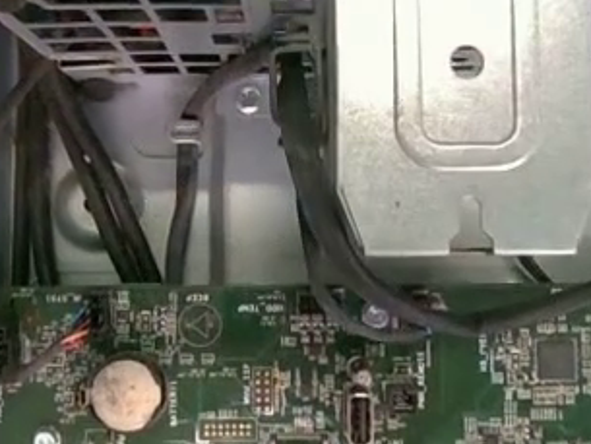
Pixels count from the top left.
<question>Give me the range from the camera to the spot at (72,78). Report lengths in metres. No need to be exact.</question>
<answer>That's 0.23 metres.</answer>
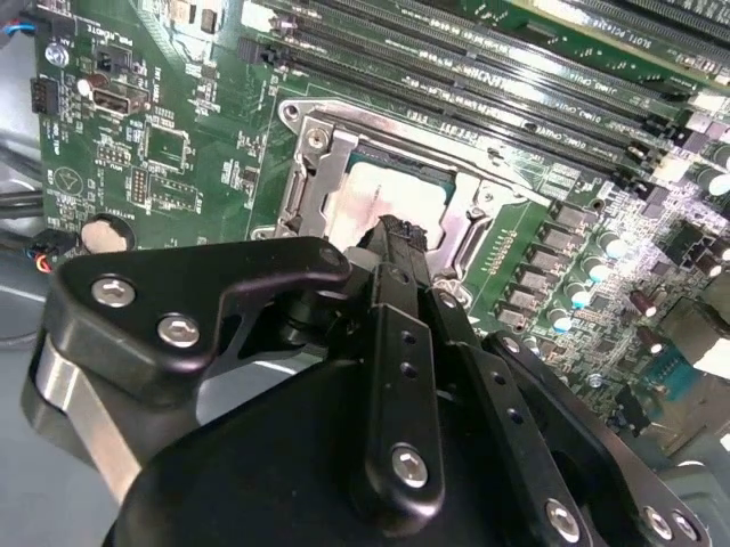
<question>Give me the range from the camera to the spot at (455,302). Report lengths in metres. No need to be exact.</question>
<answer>That's 0.13 metres.</answer>
